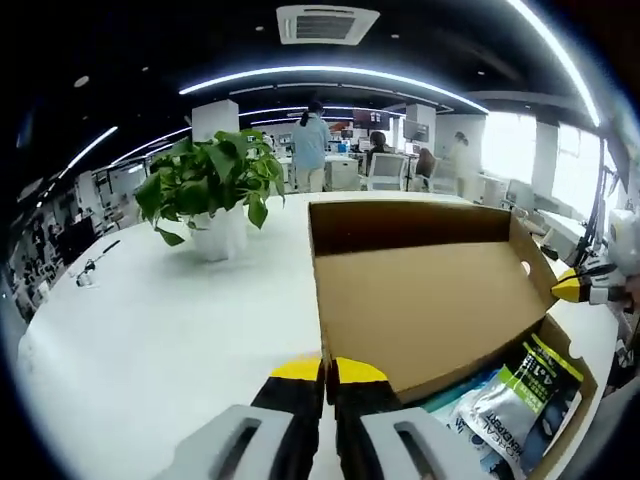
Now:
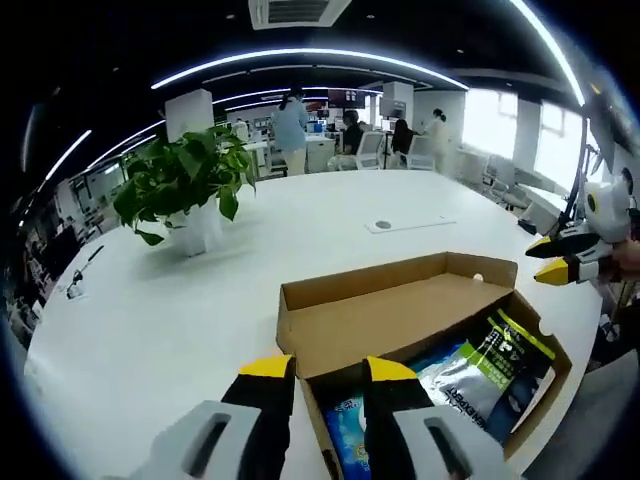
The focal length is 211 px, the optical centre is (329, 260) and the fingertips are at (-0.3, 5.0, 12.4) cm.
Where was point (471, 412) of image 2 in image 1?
[509, 438]
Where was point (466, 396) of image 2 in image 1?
[504, 422]
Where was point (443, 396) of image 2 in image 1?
[482, 423]
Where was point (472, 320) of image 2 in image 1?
[511, 345]
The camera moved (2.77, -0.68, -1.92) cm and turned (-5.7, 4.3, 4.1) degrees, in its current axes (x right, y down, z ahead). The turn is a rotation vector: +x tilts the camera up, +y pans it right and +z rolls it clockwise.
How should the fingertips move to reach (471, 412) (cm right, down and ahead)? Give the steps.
In image 1: (509, 438)
Lens distortion: too large to triangulate
Depth by eye: about 12.2 cm
Right of the camera: about 13.2 cm
Down from the camera: about 14.1 cm
Offset = (right, down, depth) - fingertips = (13.2, 14.1, 12.2) - (-0.3, 5.0, 12.4) = (13.5, 9.1, -0.2) cm
Between the fingers? no
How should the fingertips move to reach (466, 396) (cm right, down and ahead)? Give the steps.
In image 1: (504, 422)
Lens distortion: too large to triangulate
Depth by eye: about 13.8 cm
Right of the camera: about 13.1 cm
Down from the camera: about 12.9 cm
Offset = (right, down, depth) - fingertips = (13.1, 12.9, 13.8) - (-0.3, 5.0, 12.4) = (13.4, 7.9, 1.4) cm
Between the fingers? no
